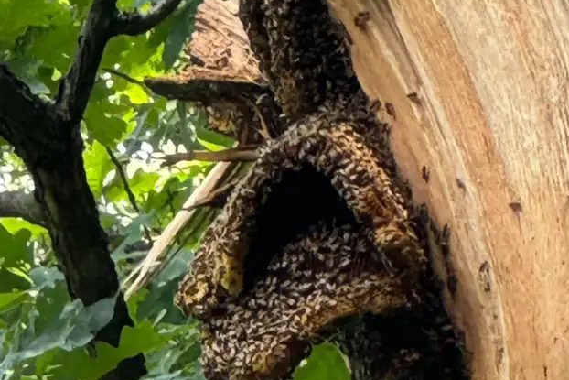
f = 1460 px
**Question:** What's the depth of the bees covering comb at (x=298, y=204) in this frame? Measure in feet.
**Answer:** 3.9 feet.

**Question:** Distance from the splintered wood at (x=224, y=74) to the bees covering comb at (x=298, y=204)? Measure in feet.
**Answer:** 0.8 feet.

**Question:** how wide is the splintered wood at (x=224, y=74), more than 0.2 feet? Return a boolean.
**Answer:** True

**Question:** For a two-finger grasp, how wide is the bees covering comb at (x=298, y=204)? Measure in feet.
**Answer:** 0.6 feet.

